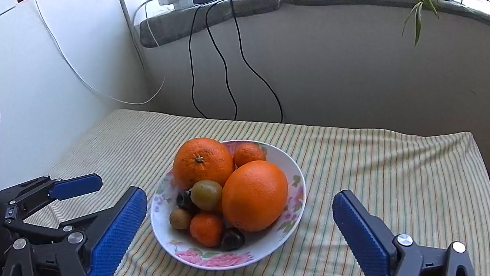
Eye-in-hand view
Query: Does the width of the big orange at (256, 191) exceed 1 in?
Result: Yes.
